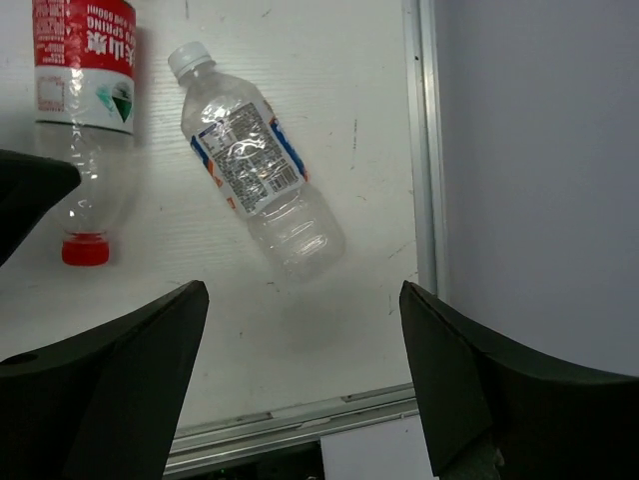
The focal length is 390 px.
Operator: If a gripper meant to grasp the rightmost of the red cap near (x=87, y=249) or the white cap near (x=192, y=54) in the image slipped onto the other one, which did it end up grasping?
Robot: the red cap
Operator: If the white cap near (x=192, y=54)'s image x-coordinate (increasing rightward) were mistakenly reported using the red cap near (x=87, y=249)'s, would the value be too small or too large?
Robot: too small
